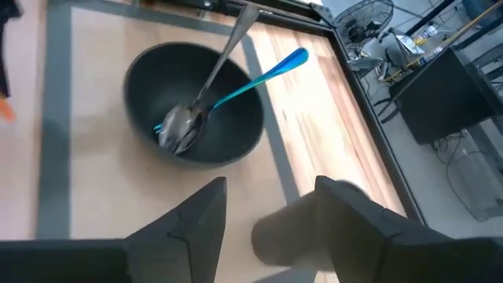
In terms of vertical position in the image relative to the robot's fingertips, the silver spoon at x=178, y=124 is further up.
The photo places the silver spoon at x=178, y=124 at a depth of 279 mm.
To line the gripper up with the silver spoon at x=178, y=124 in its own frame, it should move 89 mm to the left and 23 mm down.
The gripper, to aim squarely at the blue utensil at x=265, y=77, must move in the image up.
